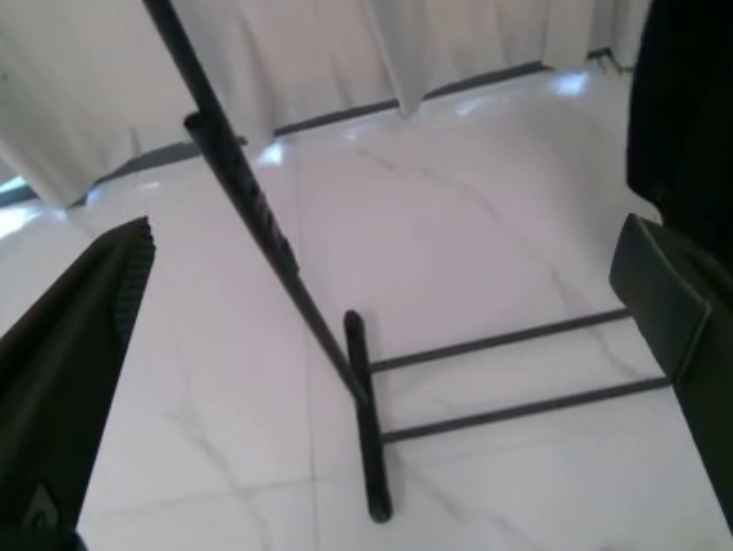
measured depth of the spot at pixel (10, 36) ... 1.29 metres
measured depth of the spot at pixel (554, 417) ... 1.08 metres
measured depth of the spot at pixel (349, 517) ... 1.05 metres
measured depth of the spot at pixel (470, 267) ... 1.27 metres
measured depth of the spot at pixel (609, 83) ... 1.47 metres
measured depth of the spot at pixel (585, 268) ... 1.22 metres
